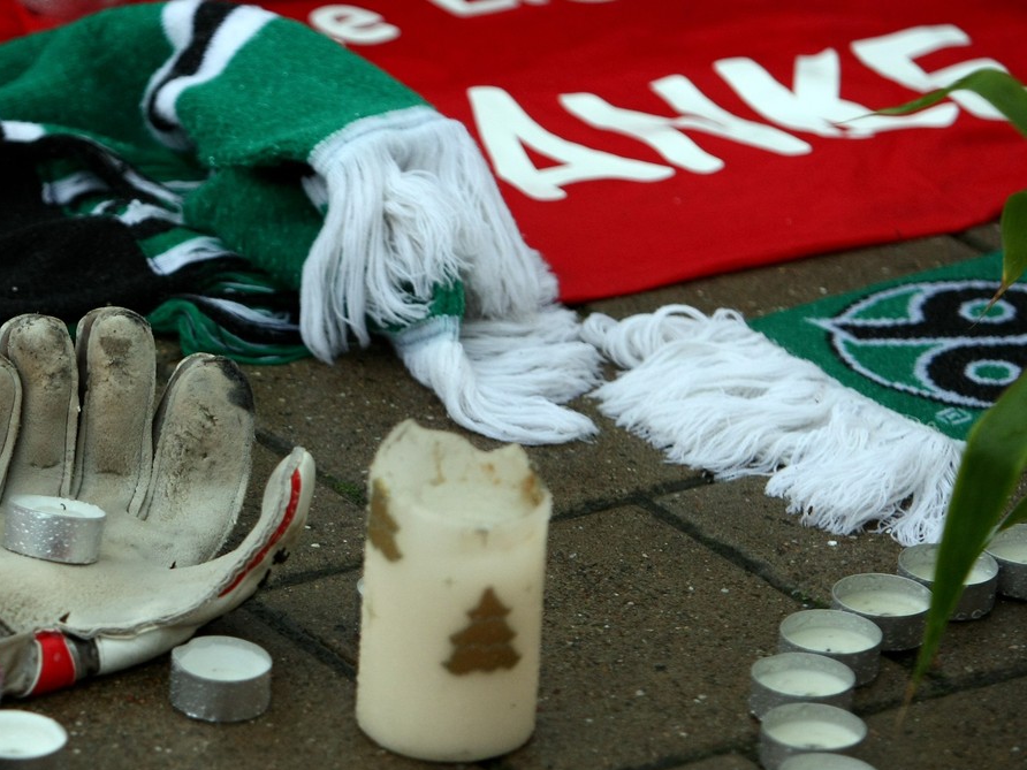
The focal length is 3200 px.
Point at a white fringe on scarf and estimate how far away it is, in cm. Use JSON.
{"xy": [775, 422], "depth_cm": 140.5}
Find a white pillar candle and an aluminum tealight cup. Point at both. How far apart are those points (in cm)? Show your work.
White pillar candle: pixel (453, 597), depth ~ 110.9 cm
Aluminum tealight cup: pixel (799, 680), depth ~ 118.3 cm
Difference across the image ~ 13.9 cm
Depth difference = 118.3 - 110.9 = 7.4 cm
Straight-line distance = sqrt(difference across the image**2 + depth difference**2) = sqrt(13.9**2 + 7.4**2) = 15.7 cm
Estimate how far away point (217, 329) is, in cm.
147.8
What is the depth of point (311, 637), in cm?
123.5
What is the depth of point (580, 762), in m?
1.155
